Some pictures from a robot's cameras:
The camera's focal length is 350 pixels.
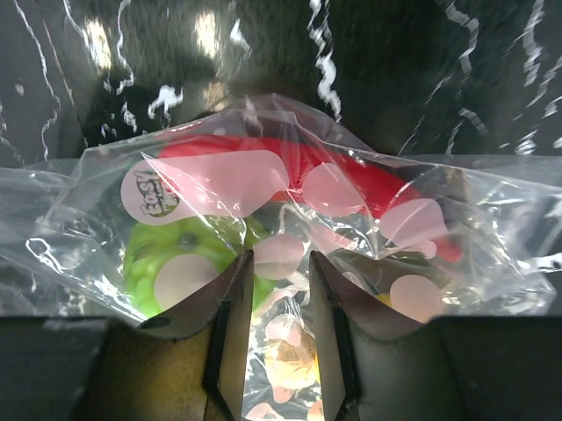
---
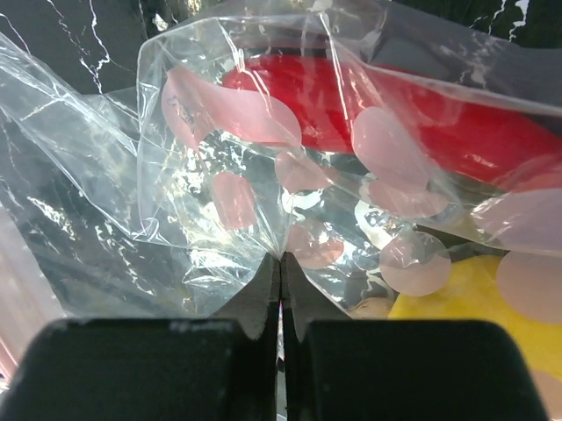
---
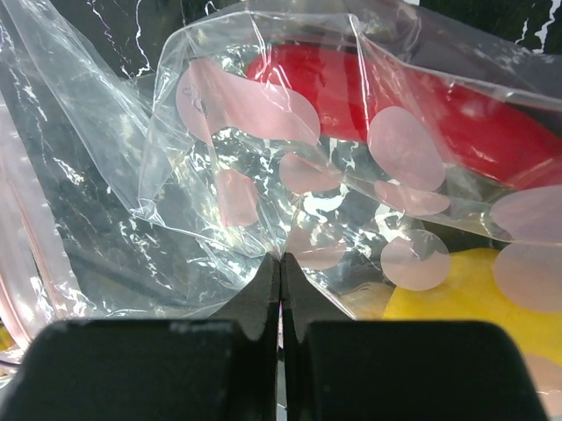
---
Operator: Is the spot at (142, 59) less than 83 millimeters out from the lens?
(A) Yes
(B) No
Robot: B
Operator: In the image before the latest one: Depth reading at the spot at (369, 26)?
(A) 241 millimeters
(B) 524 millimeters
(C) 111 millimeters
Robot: C
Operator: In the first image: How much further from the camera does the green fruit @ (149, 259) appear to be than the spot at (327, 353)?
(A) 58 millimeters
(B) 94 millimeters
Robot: A
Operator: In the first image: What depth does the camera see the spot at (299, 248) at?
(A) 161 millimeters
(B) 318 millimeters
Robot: A
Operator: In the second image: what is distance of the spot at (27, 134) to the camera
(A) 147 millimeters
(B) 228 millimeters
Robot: B
